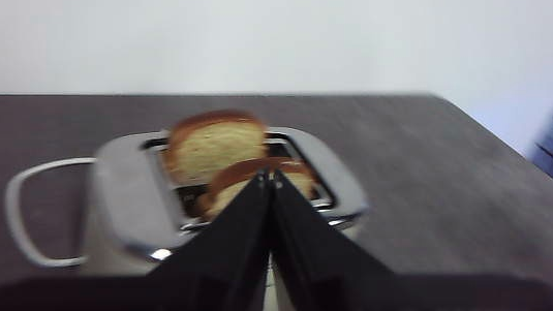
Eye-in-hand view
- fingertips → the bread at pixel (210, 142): 31.9 cm
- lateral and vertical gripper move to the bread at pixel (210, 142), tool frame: 5.6 cm left; 12.7 cm down
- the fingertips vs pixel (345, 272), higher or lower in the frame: higher
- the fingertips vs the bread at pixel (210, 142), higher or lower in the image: lower
